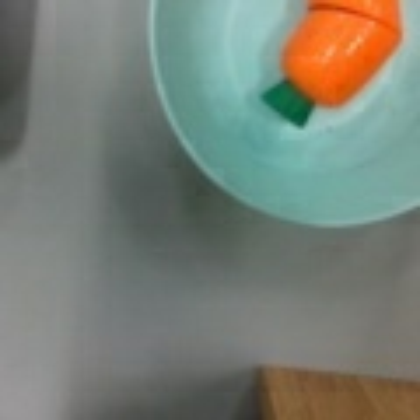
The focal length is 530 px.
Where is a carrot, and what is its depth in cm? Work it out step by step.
Position in the image: (341, 47)
Edges: (292, 36), (373, 76)
Size in pixels = √((373 − 292)² + (76 − 36)²) = 90 px
Actual size ≈ 3.3 cm
Depth = focal length × actual size ÷ size in pixels = 530 × 3.3 ÷ 90 = 19.4 cm
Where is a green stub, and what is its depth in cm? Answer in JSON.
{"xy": [285, 99], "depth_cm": 20.0}
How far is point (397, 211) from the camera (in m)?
0.188
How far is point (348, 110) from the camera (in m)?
0.224
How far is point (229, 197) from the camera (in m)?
0.235
